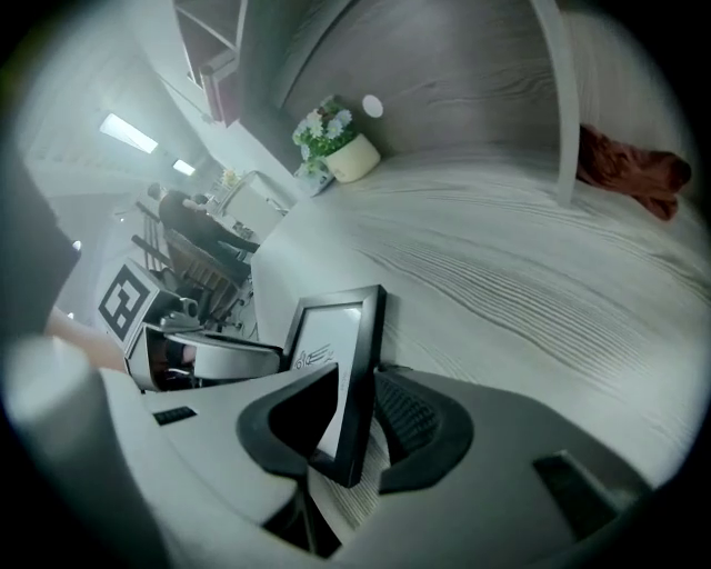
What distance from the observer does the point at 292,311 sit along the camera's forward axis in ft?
0.766

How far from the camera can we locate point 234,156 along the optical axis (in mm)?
1327

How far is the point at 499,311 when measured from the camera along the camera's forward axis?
0.090 m

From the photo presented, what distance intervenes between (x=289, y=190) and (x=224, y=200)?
560mm

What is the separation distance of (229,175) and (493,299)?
247.3 cm

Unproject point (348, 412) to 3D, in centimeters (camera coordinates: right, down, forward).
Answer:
(-0.5, 9.4, 10.2)

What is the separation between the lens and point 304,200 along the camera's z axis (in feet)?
1.743

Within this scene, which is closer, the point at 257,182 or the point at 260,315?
the point at 260,315

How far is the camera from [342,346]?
0.138m

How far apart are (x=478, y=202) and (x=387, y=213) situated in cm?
11.5

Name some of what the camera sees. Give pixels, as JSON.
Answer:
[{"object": "red cloth", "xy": [628, 168]}]

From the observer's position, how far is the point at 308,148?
29.4 cm

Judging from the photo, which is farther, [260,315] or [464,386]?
[260,315]

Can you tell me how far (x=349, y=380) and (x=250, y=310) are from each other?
82.25 inches

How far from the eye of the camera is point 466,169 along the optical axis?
0.564 feet

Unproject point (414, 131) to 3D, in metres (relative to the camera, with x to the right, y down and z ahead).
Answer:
(0.112, -0.281, 0.243)

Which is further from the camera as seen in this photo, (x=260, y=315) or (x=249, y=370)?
(x=260, y=315)

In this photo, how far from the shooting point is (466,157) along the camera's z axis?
0.602 ft
